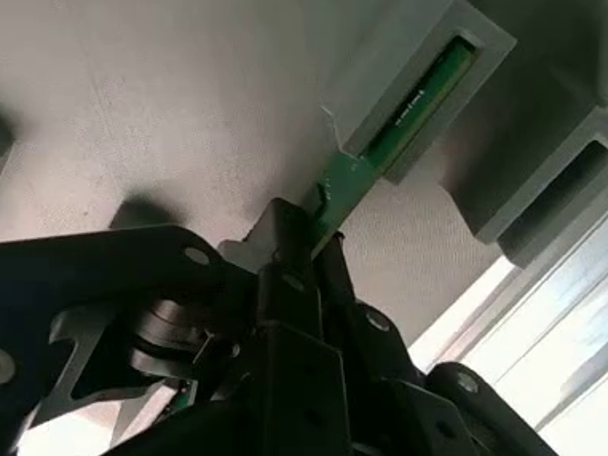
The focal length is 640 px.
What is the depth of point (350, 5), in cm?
13.6
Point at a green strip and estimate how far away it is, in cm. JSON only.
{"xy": [351, 176], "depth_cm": 13.9}
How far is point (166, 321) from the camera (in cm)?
11.2
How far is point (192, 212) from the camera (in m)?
0.163
